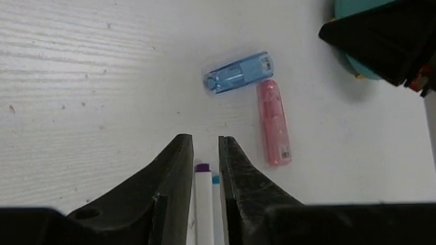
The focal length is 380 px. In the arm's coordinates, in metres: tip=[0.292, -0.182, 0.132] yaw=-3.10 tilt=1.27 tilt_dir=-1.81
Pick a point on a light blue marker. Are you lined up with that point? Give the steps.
Light blue marker: at (237, 72)
Going straight down, the gripper lands at: (79, 166)
Offset right in the image ≈ 0.130 m
Offset up in the image ≈ 0.092 m
Image right, in the arm's axes = (cos(yaw), sin(yaw)) = (cos(-3.10), sin(-3.10)) = (-0.999, -0.042)
Image up, in the arm's axes = (-sin(yaw), cos(yaw)) = (0.042, -0.999)
Move = offset right × image right + offset up × image up = 0.130 × (-0.999, -0.042) + 0.092 × (0.042, -0.999) = (-0.126, -0.097) m
Goal = tip + move = (0.292, -0.182) + (-0.126, -0.097) = (0.166, -0.279) m
Length of the move = √((-0.126)² + (-0.097)²) = 0.159 m
Lined up (within 0.02 m)? 0.159 ≥ 0.02, so no
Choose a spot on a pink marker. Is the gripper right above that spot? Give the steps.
Pink marker: at (274, 119)
Going straight down, the gripper lands at: (79, 166)
Offset right in the image ≈ 0.184 m
Offset up in the image ≈ 0.056 m
Image right, in the arm's axes = (cos(yaw), sin(yaw)) = (cos(-3.10), sin(-3.10)) = (-0.999, -0.042)
Image up, in the arm's axes = (-sin(yaw), cos(yaw)) = (0.042, -0.999)
Move = offset right × image right + offset up × image up = 0.184 × (-0.999, -0.042) + 0.056 × (0.042, -0.999) = (-0.181, -0.064) m
Goal = tip + move = (0.292, -0.182) + (-0.181, -0.064) = (0.111, -0.246) m
Length of the move = √((-0.181)² + (-0.064)²) = 0.192 m
Lined up (within 0.02 m)? 0.192 ≥ 0.02, so no
